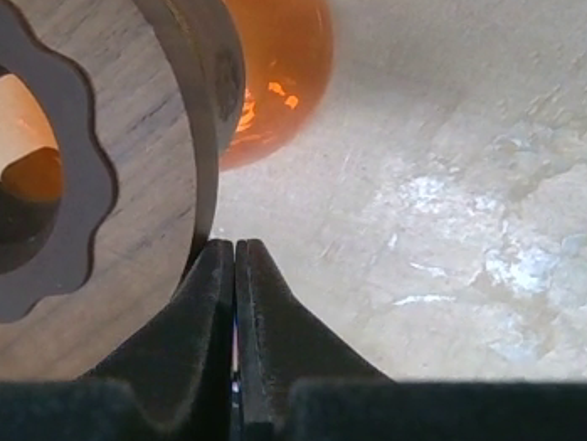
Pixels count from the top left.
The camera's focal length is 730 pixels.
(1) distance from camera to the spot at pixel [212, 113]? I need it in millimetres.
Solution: 135 millimetres
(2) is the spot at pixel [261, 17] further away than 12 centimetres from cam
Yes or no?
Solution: yes
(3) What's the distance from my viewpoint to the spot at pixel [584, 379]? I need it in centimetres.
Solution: 27.6 centimetres
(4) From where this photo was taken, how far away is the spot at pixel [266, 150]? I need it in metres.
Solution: 0.268 metres
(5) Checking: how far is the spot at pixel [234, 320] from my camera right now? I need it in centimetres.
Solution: 10.6 centimetres
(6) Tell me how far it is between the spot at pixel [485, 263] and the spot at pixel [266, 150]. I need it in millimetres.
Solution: 89 millimetres
